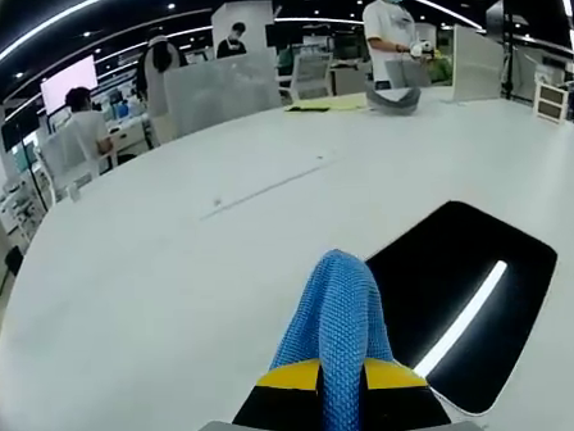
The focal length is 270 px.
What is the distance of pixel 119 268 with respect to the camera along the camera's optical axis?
0.302 meters

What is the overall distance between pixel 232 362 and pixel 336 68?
16.197 ft

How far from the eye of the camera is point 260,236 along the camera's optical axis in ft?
0.999

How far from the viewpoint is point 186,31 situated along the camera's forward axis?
5081 millimetres

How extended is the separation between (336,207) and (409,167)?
0.166 m

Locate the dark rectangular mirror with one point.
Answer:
[472,298]

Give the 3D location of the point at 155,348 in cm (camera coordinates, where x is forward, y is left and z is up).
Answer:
(19.6, 12.0, -11.0)

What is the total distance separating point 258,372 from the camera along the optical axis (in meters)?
0.168

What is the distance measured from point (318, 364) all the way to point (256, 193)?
322 mm

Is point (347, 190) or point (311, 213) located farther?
point (347, 190)

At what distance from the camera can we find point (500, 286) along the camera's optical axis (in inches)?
6.93

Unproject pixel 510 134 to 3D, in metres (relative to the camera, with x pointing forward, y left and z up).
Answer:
(0.553, -0.622, 0.258)

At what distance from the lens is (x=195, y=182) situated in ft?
1.576

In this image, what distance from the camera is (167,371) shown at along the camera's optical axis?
0.176m

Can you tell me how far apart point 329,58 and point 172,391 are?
2973 mm

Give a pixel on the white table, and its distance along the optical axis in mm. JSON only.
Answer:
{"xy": [164, 273], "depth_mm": 278}

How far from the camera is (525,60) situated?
11.176 ft

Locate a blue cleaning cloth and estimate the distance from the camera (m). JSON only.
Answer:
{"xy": [338, 325], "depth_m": 0.105}

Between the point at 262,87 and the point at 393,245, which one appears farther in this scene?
the point at 262,87

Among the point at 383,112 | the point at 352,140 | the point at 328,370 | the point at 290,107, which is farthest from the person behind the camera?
the point at 290,107
